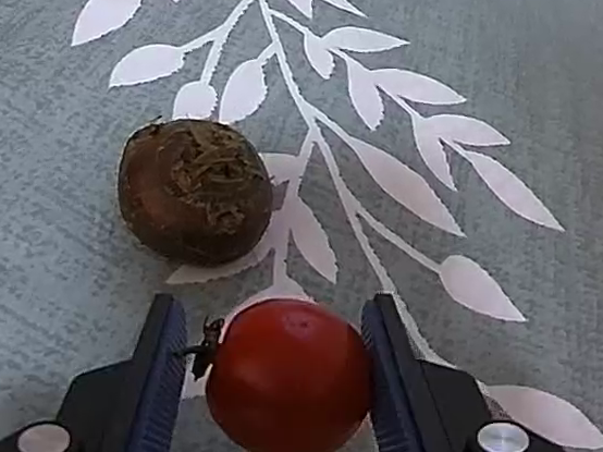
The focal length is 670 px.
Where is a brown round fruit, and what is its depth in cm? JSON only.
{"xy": [194, 184], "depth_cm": 16.1}
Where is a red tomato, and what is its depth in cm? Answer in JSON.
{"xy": [290, 380], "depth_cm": 10.2}
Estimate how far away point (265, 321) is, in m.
0.11
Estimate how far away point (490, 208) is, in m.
0.21
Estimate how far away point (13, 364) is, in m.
0.13
